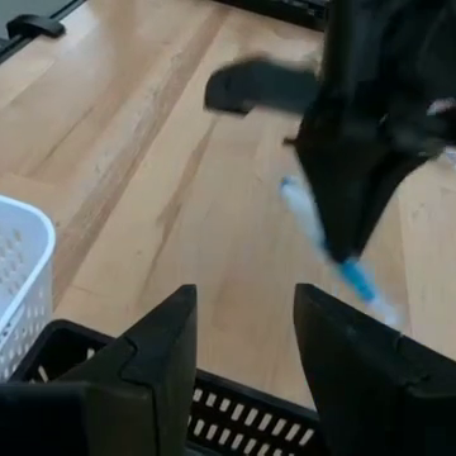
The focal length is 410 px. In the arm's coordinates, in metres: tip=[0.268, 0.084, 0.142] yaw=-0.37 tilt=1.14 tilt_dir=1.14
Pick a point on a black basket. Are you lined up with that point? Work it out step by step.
Black basket: pixel (243, 422)
Spot straight below the gripper: below the image
Error right in the image ≈ 0.025 m
Error up in the image ≈ 0.008 m
Image right, in the arm's axes = (cos(yaw), sin(yaw)) = (cos(-0.37), sin(-0.37)) = (0.932, -0.362)
Image up, in the arm's axes = (-sin(yaw), cos(yaw)) = (0.362, 0.932)
Move = error right × image right + error up × image up = 0.025 × (0.932, -0.362) + 0.008 × (0.362, 0.932) = (0.026, -0.002) m
Goal = tip + move = (0.268, 0.084) + (0.026, -0.002) = (0.294, 0.082) m
Length of the move = √(0.026² + (-0.002)²) = 0.026 m
Lined up (within 0.02 m)? 0.026 ≥ 0.02, so no
